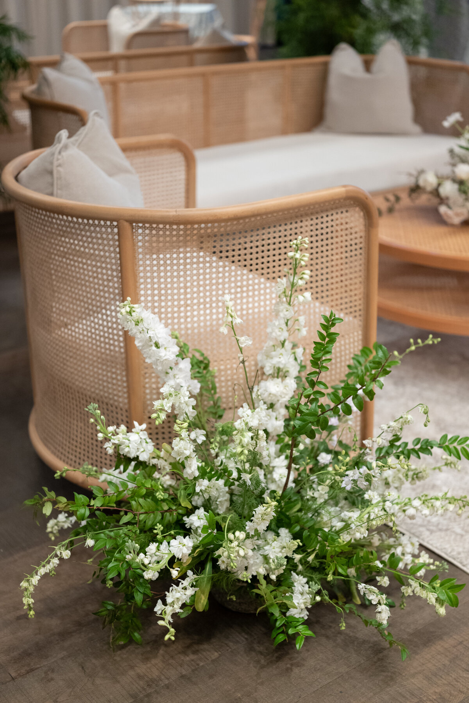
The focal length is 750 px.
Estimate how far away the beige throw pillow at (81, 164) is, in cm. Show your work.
Edge pixels: (17, 179), (139, 179)
Physical size ≈ 32.3 cm
Size in pixels = 139 - 17 = 122 px
Distance = focal length · physical size / size in pixels = 750 · 32.3 / 122 = 198.6 cm
